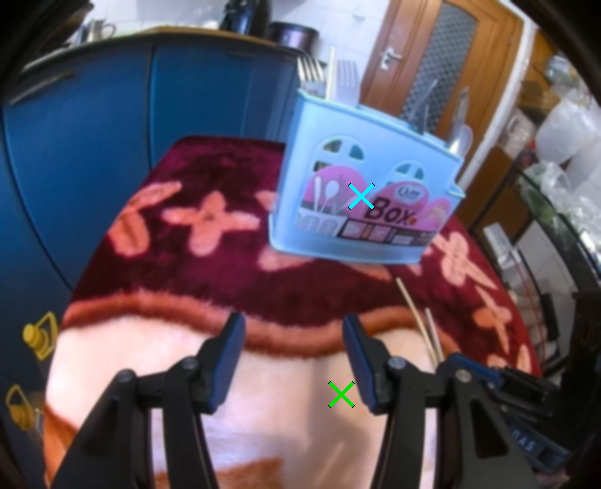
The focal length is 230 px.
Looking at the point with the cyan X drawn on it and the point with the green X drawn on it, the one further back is the point with the cyan X drawn on it.
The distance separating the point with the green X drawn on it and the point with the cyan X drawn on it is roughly 14.8 cm.
